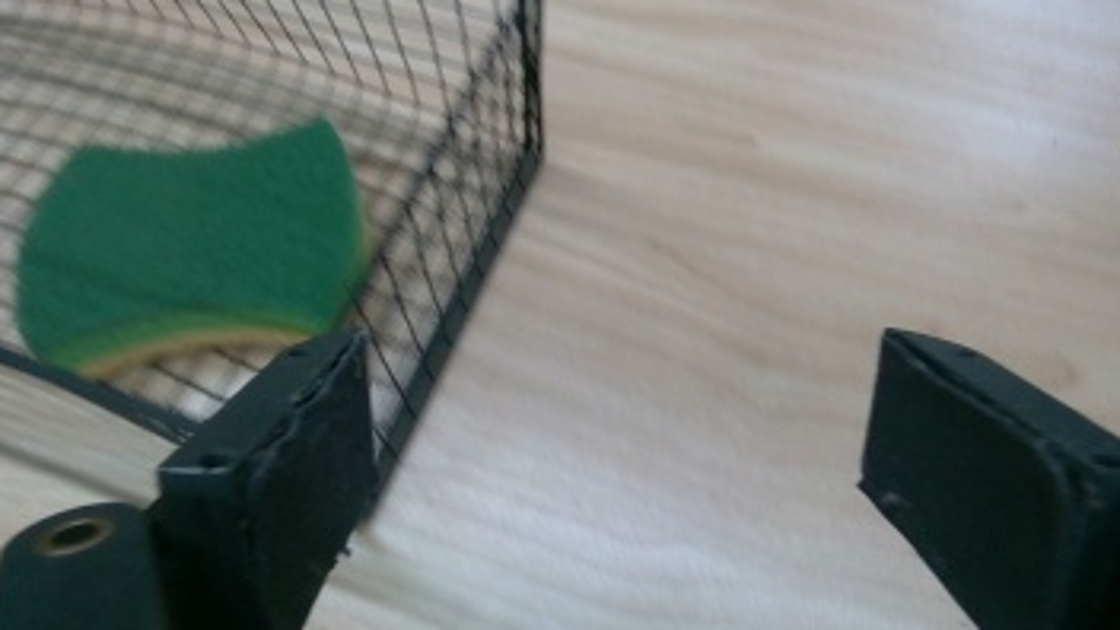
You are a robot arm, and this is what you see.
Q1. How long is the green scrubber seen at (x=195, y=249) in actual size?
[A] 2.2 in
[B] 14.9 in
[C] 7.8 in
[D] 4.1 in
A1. D

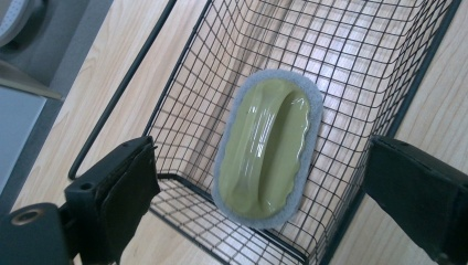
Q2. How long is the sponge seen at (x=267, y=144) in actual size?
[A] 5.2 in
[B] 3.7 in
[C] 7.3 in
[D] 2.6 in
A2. A

